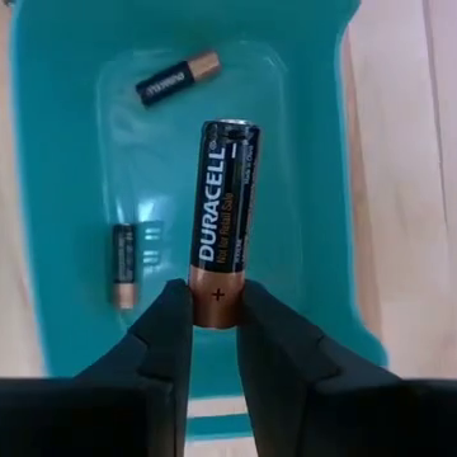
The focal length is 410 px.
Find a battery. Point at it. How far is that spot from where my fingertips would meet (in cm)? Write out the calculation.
Where the fingertips would meet: at (215, 304), depth ≈ 11.0 cm
Battery: at (231, 137), depth ≈ 9.0 cm
Forward = object depth − fingertip depth = 9.0 − 11.0 = -2.0 cm
Right of the fingertips ≈ 0.2 cm
Down from the fingertips ≈ -4.0 cm
Distance = √(forward² + right² + down²) = √((-2.0)² + 0.2² + (-4.0)²) = 4.5 cm
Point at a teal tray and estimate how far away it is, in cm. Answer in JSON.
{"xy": [107, 150], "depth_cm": 24.3}
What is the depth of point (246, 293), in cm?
9.6
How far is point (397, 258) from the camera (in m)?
0.245
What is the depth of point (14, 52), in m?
0.164
